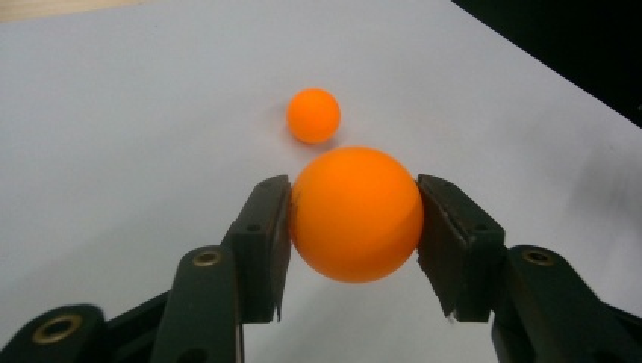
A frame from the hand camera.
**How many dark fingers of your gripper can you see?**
You can see two dark gripper fingers.

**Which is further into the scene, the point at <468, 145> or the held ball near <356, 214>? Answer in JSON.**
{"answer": "point at <468, 145>"}

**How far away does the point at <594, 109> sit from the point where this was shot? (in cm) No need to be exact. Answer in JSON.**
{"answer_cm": 41}

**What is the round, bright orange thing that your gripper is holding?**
It is an orange ball.

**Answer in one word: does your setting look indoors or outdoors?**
Indoors

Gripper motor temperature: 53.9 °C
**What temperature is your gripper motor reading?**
53.9 °C

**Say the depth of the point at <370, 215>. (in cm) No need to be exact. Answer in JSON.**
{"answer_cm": 7}

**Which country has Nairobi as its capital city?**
Nairobi is the capital of Kenya.

